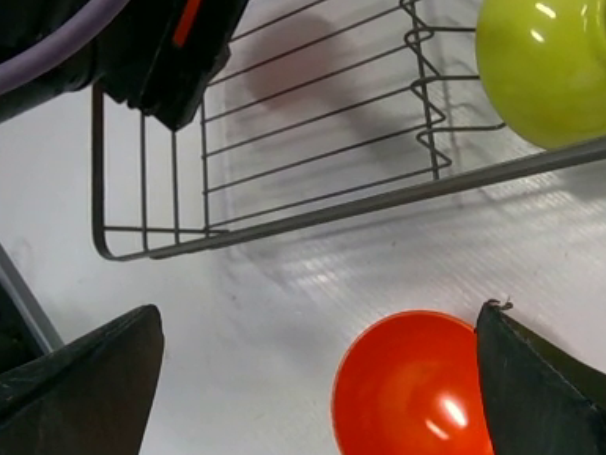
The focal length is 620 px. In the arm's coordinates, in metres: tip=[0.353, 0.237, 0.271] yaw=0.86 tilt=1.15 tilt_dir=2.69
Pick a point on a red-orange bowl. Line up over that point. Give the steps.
Red-orange bowl: at (417, 413)
Where the gripper would land: (548, 352)
Gap right in the image ≈ -0.077 m
Gap up in the image ≈ -0.036 m
Image right, in the arm's axes = (cos(yaw), sin(yaw)) = (cos(0.86), sin(0.86)) = (0.652, 0.758)
Image up, in the arm's axes = (-sin(yaw), cos(yaw)) = (-0.758, 0.652)
Move = gap right · image right + gap up · image up = -0.077 · (0.652, 0.758) + (-0.036) · (-0.758, 0.652) = (-0.023, -0.082) m
Target = tip + move = (0.353, 0.237) + (-0.023, -0.082) = (0.330, 0.155) m
Length of the move = √((-0.023)² + (-0.082)²) = 0.085 m
Lined up before moving (within 0.02 m)? 0.085 ≥ 0.02, so no
